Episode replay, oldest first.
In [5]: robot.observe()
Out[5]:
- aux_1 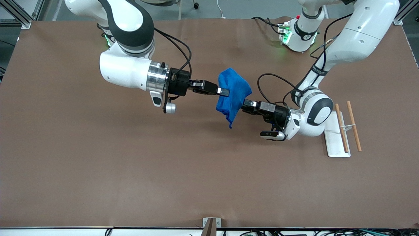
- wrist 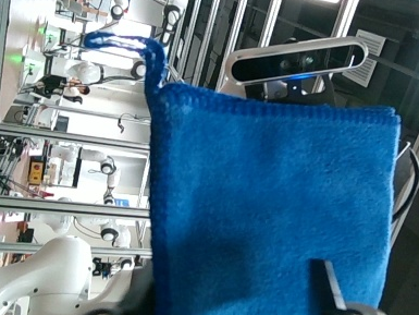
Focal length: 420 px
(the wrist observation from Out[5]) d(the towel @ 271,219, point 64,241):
30.7 in
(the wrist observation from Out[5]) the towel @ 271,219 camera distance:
5.9 in
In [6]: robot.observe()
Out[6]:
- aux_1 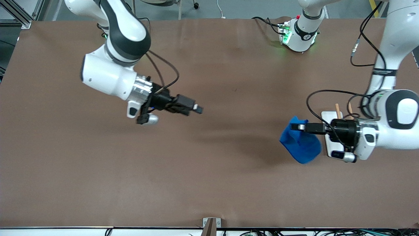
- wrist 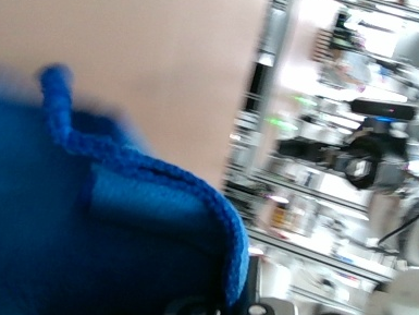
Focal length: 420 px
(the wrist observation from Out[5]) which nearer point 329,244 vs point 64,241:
point 329,244
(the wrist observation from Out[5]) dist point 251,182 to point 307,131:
1.1 in
